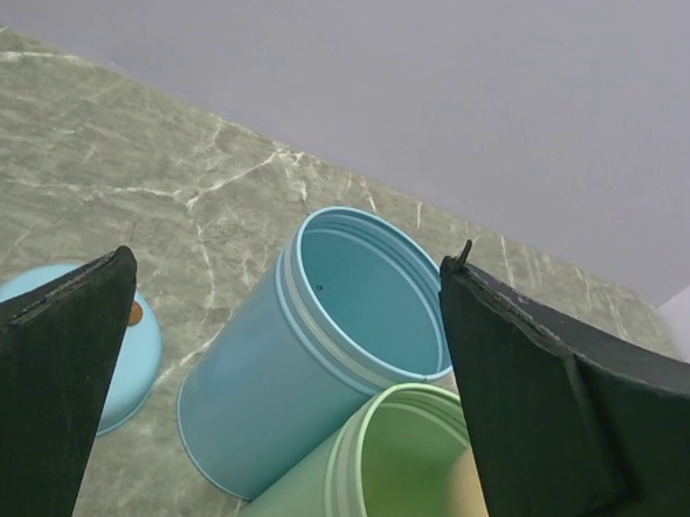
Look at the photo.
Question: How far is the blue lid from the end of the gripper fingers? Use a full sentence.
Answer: The distance separating the blue lid from the fingertips is 21.5 cm.

